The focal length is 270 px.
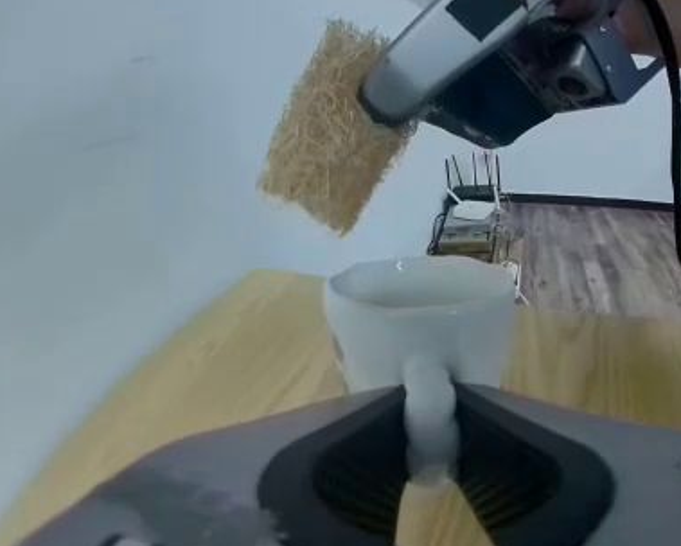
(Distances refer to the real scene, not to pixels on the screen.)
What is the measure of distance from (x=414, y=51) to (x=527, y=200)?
2270 millimetres

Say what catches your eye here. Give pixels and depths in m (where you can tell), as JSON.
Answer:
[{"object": "scrubber", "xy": [333, 126], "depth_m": 0.101}, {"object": "small rack", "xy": [471, 209], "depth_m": 1.135}, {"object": "white cup", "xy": [417, 317]}]

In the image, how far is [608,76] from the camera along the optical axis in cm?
6.8

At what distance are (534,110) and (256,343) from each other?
322 millimetres

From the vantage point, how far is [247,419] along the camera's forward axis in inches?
8.68

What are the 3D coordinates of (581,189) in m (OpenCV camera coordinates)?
(1.802, -0.624, 1.464)

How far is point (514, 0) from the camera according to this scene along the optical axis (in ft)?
0.191

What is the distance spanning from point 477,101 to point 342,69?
80mm

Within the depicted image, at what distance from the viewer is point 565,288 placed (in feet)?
3.278

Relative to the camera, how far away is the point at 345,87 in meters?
0.095

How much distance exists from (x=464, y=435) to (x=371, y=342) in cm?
5.2

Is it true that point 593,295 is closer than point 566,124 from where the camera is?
Yes

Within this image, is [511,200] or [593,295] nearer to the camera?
[593,295]

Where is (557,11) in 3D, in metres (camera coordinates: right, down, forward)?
(0.094, -0.126, 0.066)

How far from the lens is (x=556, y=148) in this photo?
4.712 feet

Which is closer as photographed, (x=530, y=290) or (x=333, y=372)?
(x=333, y=372)

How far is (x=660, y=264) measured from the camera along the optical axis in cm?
80.8

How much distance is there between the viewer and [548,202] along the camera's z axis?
1655 millimetres
